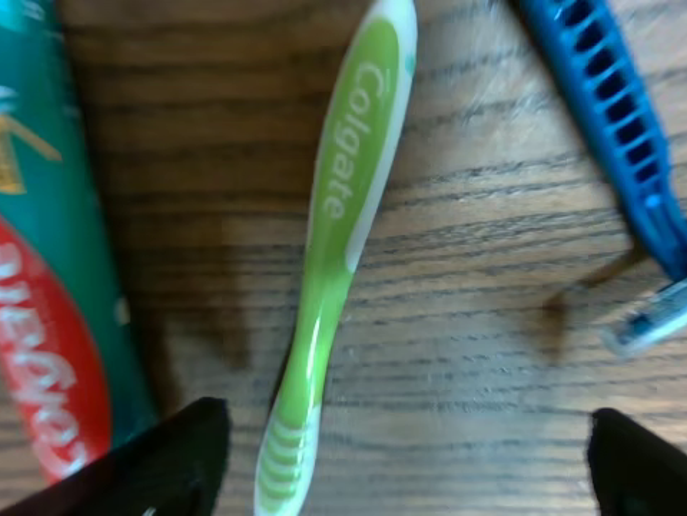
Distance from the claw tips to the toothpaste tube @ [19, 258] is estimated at 7.5 centimeters.
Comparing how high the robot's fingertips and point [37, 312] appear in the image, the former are lower.
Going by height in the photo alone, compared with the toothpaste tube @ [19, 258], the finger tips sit lower.
